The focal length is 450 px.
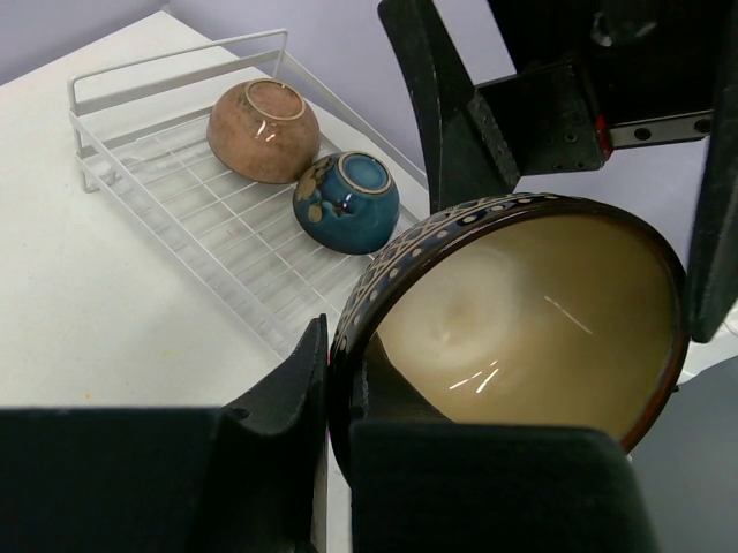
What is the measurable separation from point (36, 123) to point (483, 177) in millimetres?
517

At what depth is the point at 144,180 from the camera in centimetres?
49.7

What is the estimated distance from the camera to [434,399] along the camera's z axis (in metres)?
0.167

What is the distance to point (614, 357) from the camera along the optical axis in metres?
0.154

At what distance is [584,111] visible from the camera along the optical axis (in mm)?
175

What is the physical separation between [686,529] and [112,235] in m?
0.728

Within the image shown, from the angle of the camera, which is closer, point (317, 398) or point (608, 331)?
point (317, 398)

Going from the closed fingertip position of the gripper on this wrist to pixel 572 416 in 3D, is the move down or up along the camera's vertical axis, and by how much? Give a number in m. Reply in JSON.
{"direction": "down", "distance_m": 0.031}

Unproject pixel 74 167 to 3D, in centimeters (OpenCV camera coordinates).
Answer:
(-31.1, -11.9, 47.4)

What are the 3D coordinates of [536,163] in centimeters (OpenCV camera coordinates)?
(7.8, -5.3, 20.6)

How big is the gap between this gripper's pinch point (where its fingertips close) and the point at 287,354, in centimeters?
32.2

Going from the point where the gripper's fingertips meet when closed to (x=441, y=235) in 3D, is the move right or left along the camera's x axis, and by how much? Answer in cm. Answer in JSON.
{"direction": "right", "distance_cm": 2.4}

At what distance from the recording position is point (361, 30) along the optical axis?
61.9 cm

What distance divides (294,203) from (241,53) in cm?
35.2

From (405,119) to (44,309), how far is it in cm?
52.9

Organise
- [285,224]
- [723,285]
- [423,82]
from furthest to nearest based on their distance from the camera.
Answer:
1. [285,224]
2. [423,82]
3. [723,285]

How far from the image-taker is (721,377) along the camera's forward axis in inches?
27.32

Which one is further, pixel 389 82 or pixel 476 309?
pixel 389 82

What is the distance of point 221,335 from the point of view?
440 millimetres

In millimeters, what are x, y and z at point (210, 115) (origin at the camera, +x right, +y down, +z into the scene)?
(-175, -182, 500)

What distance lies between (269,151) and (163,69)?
0.843ft

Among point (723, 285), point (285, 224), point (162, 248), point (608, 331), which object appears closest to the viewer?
point (723, 285)

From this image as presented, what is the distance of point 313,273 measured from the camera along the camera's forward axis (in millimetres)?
520

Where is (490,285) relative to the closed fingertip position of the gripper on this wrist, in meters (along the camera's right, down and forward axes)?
(0.051, -0.016, 0.014)

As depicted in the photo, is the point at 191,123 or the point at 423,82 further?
the point at 191,123

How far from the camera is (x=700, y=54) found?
0.148 meters

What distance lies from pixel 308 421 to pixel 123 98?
0.454 m
